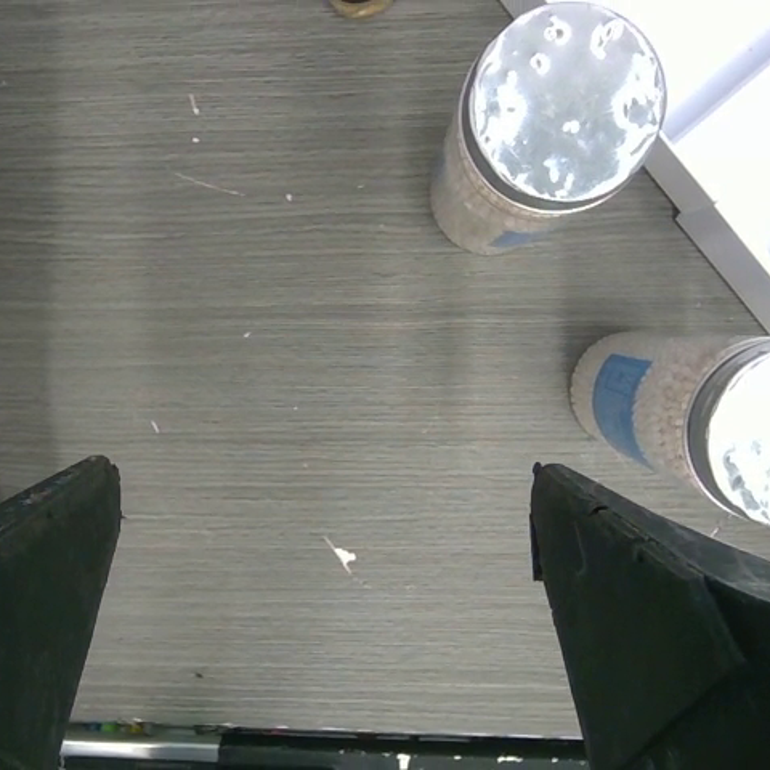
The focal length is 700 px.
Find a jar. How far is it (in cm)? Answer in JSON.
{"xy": [757, 416], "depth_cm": 20.2}
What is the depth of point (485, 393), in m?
0.355
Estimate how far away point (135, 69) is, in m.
0.349
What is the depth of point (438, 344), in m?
0.354
